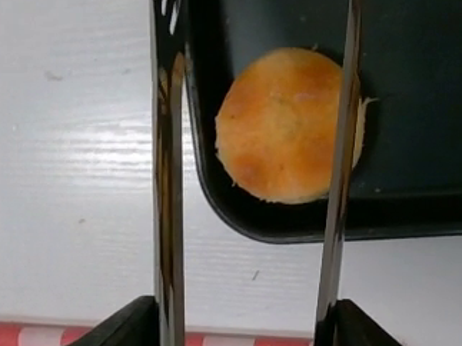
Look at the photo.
The small round bun is approximately 5.4 centimetres in width.
The distance from the camera to the black tray is 26.5 centimetres.
The distance between the lens and the small round bun is 23.7 centimetres.
